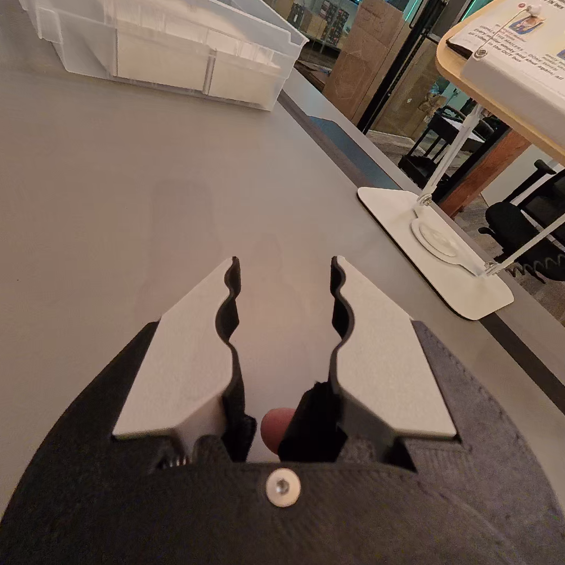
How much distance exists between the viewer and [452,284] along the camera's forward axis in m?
0.344

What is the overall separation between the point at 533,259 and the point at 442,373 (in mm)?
1659

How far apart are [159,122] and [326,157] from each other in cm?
23.3

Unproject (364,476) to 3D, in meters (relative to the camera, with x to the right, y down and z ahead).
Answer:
(0.015, 0.034, 0.050)

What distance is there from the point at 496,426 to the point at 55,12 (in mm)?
417

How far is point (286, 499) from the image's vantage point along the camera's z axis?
0.166 feet

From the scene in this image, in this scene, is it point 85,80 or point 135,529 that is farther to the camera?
point 85,80

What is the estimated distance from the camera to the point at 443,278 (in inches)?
13.57

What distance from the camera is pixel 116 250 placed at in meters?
0.196

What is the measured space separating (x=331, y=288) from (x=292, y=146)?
13.49 inches

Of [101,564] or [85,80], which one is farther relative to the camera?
[85,80]

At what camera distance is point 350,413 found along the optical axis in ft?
0.229

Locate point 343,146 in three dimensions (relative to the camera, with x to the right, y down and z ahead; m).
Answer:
(0.107, -0.235, 0.501)

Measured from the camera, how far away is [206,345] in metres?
0.082

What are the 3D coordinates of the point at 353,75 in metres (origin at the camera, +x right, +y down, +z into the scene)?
(0.745, -2.125, 3.007)

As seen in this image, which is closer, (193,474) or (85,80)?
(193,474)

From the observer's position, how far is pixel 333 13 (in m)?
4.628

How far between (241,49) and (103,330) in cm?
37.7

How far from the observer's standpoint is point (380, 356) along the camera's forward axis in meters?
0.079

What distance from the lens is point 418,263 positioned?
34.2cm

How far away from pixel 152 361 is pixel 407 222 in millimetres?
399
